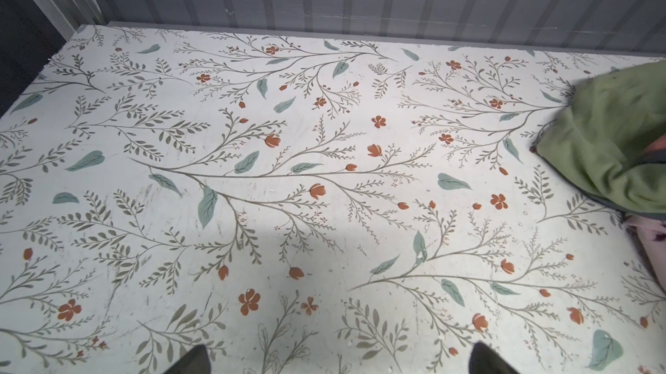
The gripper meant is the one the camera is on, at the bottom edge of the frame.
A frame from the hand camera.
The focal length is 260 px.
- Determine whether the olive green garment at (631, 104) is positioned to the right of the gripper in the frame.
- Yes.
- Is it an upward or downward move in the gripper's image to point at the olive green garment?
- Nudge it up.
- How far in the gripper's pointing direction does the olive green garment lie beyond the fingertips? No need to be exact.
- Close to 21cm.
